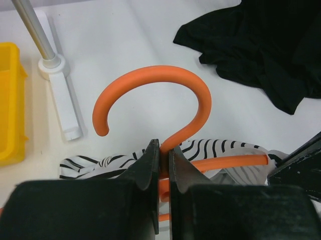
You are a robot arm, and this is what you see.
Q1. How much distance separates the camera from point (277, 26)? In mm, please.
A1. It's roughly 475 mm from the lens.

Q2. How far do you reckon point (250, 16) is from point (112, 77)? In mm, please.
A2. approx 410 mm

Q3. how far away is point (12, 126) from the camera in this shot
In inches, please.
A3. Looks like 12.0 in.

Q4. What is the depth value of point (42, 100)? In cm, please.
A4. About 39.8 cm.

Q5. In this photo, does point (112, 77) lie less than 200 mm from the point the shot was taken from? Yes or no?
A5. No

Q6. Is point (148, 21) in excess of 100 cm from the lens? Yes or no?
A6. No

